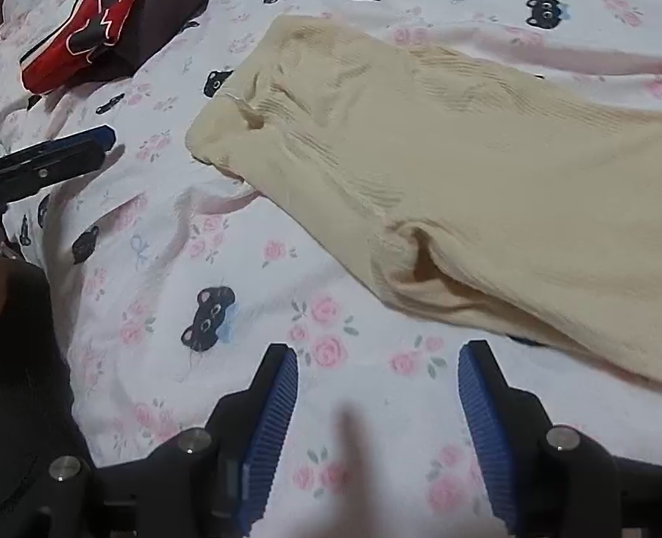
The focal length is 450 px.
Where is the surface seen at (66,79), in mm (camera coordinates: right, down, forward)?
(-298, -200, 409)

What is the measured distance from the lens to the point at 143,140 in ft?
1.006

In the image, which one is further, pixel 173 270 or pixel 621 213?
pixel 173 270

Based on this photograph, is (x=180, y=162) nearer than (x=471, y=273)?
No

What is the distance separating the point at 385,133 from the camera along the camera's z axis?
21.7 centimetres

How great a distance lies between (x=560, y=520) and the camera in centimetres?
5.6

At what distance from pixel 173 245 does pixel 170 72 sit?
0.652 ft

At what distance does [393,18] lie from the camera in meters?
0.276

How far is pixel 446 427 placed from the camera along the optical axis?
0.151 meters

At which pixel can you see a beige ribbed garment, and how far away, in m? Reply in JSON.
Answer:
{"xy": [566, 220], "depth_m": 0.172}

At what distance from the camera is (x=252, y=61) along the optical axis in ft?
0.892

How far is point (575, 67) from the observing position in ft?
0.659

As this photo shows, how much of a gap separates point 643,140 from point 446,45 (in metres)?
0.128

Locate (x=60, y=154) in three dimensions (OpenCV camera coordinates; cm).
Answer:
(-15.7, -6.2, 22.3)

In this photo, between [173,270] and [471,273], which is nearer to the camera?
[471,273]

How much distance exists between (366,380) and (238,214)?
110 millimetres

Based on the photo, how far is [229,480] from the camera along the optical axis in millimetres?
74

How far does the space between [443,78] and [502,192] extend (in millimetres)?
77
